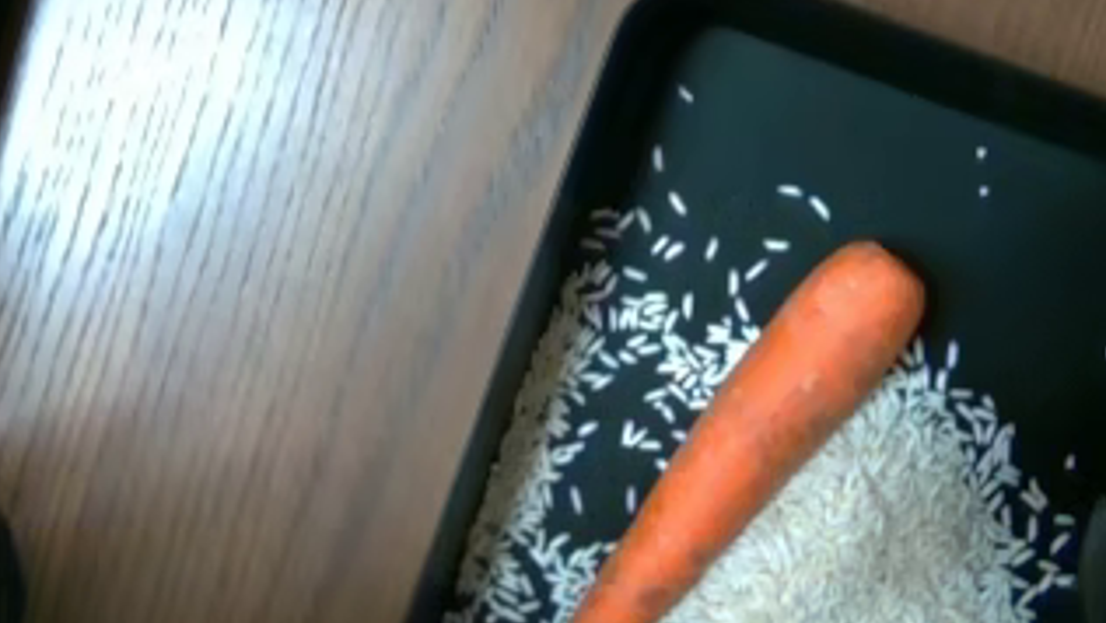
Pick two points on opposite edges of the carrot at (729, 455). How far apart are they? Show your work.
Actual size: about 2.6 cm
Opposite edges: (696, 428), (774, 492)
Size in pixels = sqrt((774 - 696)^2 + (492 - 428)^2) = 101 px
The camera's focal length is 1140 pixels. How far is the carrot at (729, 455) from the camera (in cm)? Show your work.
Depth = focal length * actual size / size in pixels = 1140 * 2.6 / 101 = 29.3 cm
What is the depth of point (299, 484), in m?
0.313
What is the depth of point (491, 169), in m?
0.306
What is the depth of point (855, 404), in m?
0.284
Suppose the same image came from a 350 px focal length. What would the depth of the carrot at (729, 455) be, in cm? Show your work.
Depth = focal length * actual size / size in pixels = 350 * 2.6 / 101 = 9.0 cm
